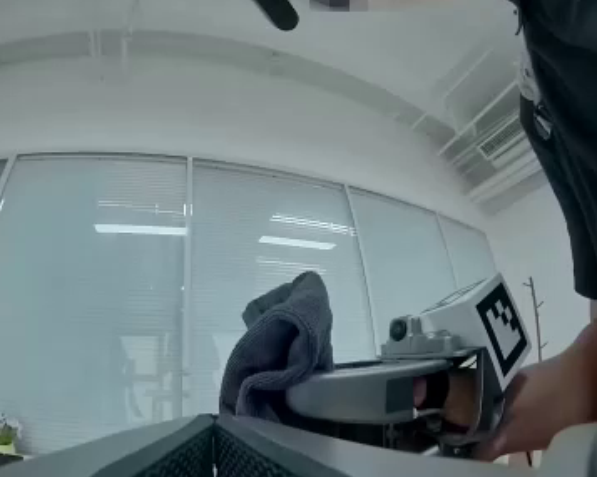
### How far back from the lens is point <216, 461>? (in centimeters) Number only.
7.3

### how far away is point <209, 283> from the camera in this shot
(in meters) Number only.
1.070

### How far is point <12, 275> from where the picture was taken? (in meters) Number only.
0.642

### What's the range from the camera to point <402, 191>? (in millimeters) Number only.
2071

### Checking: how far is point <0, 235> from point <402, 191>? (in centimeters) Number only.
260.6

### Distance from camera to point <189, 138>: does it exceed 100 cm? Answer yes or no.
Yes.

